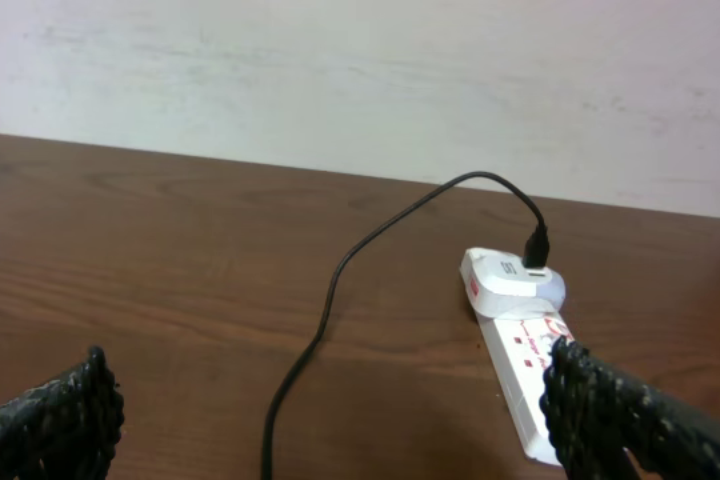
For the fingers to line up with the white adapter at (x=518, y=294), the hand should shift 14.6 cm to the right.
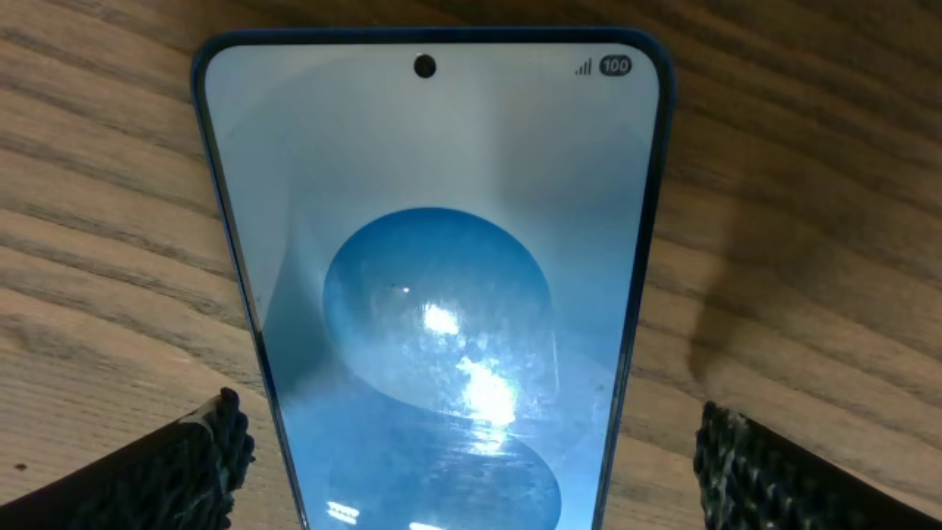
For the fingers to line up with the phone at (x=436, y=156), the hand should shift 0.5 cm to the left.
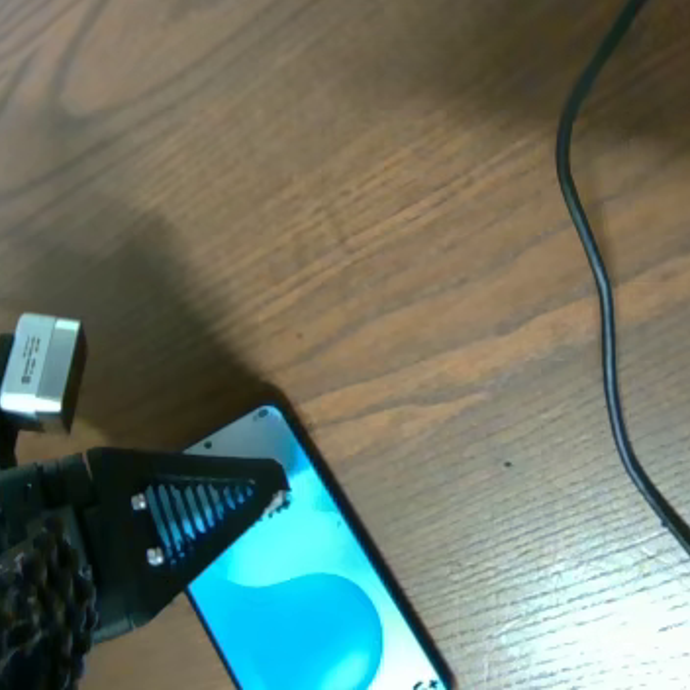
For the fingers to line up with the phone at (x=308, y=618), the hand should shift 3.4 cm to the left.
